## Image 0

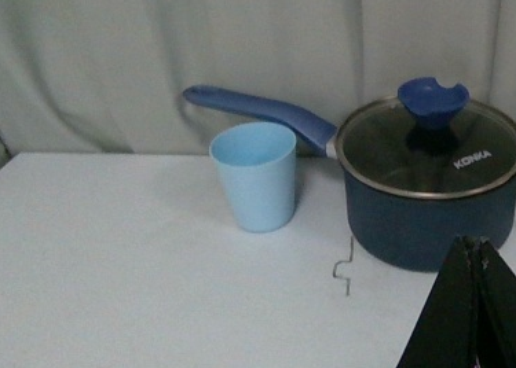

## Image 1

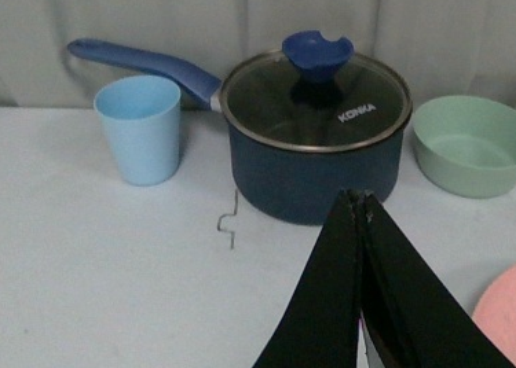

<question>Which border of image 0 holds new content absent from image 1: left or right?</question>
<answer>left</answer>
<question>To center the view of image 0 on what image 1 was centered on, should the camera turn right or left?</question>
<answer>right</answer>
